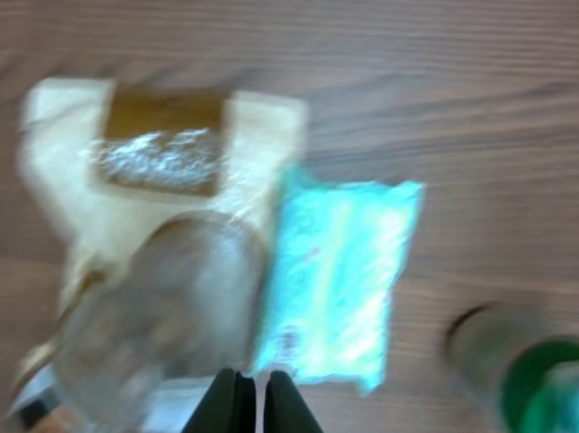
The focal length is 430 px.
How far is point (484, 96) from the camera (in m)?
0.257
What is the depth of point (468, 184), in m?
0.264
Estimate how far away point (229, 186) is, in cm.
24.5
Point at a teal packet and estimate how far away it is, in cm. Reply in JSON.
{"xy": [347, 220], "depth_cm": 24.0}
